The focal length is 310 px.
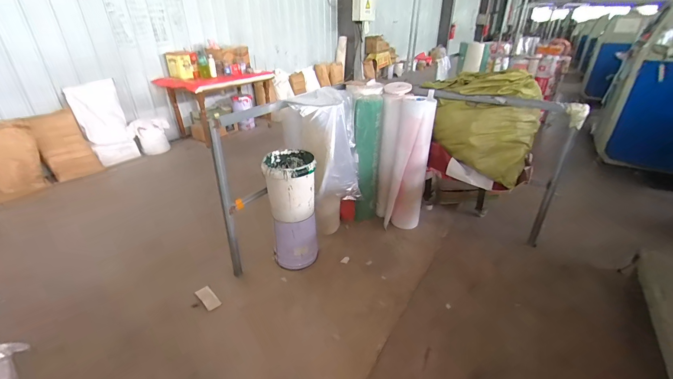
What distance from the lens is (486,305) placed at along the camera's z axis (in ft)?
4.934

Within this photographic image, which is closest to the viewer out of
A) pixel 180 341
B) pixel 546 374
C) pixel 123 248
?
pixel 546 374

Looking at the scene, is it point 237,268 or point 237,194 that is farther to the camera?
point 237,194

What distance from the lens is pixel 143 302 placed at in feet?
5.881

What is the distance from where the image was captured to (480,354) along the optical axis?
4.739 ft

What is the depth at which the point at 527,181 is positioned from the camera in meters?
1.810

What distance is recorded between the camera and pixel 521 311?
4.950ft

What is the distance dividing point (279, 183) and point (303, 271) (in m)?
0.636

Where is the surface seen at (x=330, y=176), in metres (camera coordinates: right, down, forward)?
(-0.040, -0.083, 1.954)

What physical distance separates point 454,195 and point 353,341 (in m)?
1.251

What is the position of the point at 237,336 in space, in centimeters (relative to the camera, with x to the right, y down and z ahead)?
(-55.4, 82.6, 174.2)

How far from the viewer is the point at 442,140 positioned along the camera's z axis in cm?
206.2

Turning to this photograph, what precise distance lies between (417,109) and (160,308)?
1.843 metres

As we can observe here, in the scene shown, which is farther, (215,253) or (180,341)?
(215,253)

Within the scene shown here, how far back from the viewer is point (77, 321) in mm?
1685

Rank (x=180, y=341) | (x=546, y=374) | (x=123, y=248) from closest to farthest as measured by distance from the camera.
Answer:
(x=546, y=374), (x=180, y=341), (x=123, y=248)

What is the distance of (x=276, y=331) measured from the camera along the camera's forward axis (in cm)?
179.8

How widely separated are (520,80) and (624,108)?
0.761 metres

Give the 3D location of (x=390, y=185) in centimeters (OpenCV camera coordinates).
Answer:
(37.6, -2.5, 214.3)

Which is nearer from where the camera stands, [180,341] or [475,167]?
[180,341]

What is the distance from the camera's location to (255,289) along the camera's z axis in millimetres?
1892

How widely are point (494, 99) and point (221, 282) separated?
1.902 m

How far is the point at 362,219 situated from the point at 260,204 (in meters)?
0.791
